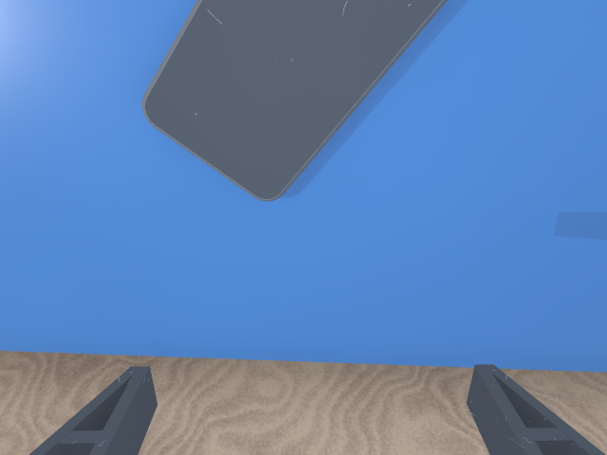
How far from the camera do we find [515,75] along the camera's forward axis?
15.9cm

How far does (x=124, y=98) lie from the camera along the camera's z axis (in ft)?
0.555

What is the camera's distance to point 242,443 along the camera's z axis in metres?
0.214

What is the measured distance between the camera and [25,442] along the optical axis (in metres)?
0.213

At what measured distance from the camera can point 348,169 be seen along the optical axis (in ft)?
0.594

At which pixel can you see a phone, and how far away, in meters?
(275, 80), 0.155 meters

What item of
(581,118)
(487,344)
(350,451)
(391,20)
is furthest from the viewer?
(487,344)

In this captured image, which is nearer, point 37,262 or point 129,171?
point 129,171

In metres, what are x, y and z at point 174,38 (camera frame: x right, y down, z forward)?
(-0.052, -0.075, 0.157)

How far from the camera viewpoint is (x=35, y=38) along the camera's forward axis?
6.25 inches

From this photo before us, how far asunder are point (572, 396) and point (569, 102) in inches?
7.18

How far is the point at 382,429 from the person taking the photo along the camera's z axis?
0.726 ft

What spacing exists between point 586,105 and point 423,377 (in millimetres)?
177

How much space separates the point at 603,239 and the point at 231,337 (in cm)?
20.5

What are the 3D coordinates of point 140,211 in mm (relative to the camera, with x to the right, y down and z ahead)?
(-81, -8, 196)

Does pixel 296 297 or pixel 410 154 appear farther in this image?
pixel 296 297

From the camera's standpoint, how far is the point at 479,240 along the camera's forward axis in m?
0.197

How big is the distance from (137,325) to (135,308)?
0.013 meters
